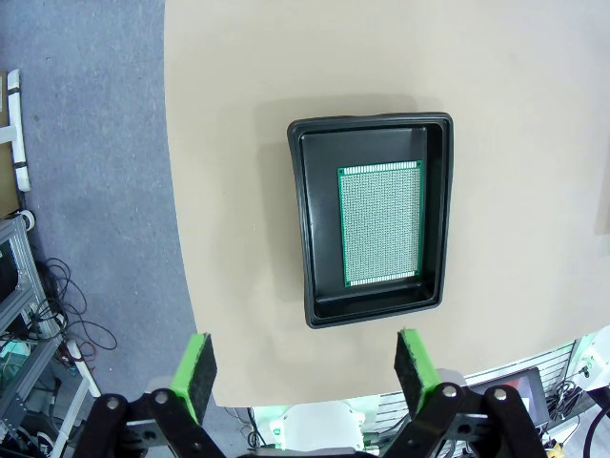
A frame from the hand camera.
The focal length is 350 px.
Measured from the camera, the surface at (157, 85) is 98.0 cm away.
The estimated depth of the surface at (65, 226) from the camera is 112.8 cm.
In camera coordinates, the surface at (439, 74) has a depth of 27.2 cm.
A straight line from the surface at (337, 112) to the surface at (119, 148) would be 103.6 cm long.
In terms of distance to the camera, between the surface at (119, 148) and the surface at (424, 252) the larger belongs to the surface at (119, 148).
